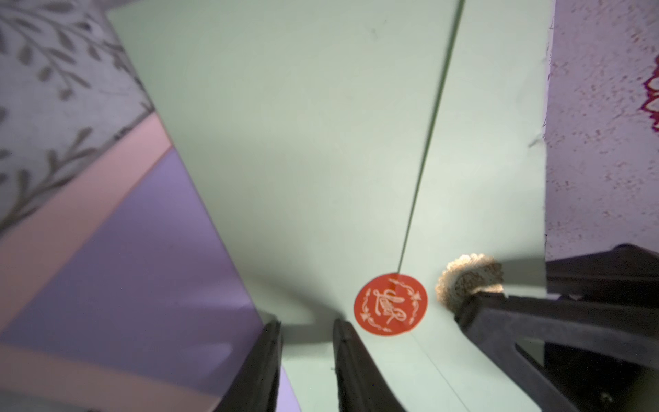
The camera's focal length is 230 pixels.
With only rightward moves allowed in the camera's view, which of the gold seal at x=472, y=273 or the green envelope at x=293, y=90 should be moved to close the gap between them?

The green envelope

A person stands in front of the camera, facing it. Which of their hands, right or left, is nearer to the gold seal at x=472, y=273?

Left

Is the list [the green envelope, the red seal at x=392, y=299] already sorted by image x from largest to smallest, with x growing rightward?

No

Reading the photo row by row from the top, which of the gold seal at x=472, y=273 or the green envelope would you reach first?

The green envelope

